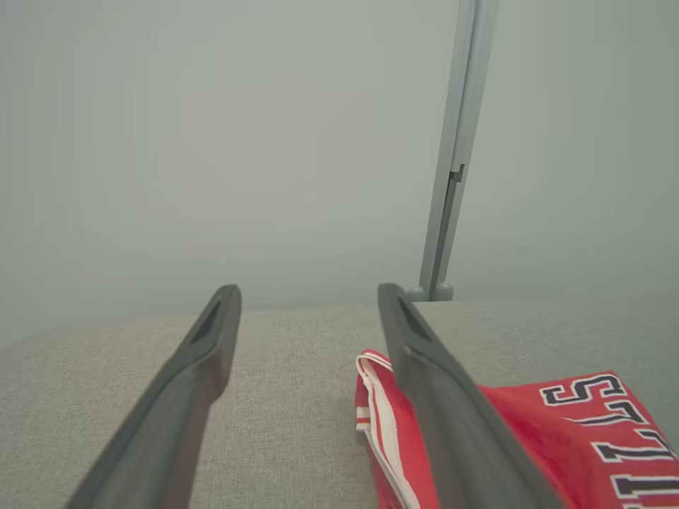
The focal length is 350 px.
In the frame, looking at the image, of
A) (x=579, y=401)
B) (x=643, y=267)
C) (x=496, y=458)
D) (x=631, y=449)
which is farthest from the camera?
(x=643, y=267)

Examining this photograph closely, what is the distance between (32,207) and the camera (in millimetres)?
556

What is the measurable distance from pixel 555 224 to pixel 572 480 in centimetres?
69.9

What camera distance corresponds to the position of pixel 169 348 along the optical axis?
34.4cm

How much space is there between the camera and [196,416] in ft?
0.22

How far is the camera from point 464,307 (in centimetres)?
44.7

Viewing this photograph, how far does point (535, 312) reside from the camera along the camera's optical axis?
440 millimetres

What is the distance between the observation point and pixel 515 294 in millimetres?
825

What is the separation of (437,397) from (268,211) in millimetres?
603

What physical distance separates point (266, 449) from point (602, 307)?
46.8cm

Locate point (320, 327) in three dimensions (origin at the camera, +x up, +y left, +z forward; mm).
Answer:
(-82, 21, 384)

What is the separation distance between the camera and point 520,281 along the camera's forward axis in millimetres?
813

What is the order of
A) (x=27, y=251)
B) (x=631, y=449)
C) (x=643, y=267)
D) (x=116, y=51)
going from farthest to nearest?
(x=643, y=267), (x=27, y=251), (x=116, y=51), (x=631, y=449)

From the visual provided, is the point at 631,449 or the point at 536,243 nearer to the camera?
the point at 631,449

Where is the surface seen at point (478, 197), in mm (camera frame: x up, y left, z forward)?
(116, -283, 720)

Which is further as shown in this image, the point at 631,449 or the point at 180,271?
the point at 180,271

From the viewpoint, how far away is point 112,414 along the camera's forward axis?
257 millimetres

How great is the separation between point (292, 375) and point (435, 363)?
0.26 m

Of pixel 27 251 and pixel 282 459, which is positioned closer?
pixel 282 459

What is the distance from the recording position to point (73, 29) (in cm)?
48.4

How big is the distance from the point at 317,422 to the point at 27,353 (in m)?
0.33

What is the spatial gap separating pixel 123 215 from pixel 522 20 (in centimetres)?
77.9

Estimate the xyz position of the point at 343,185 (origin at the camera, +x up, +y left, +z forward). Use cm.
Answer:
(13.0, -0.8, 65.2)
